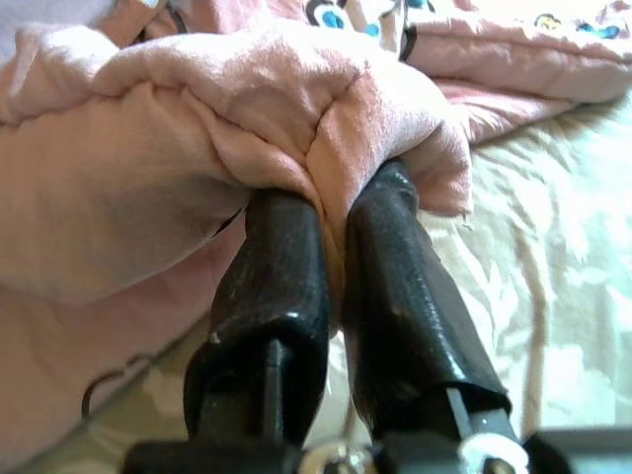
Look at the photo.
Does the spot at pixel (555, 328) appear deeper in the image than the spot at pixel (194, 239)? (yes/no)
Yes
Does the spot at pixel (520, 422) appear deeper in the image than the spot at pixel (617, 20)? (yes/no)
No
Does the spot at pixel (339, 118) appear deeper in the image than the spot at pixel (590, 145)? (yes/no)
No
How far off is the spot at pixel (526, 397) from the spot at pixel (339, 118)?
32.1cm
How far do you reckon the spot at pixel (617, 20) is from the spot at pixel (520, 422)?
51.9cm
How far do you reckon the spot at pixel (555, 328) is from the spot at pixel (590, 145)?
23.3cm
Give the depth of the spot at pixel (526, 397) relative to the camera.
30.6cm
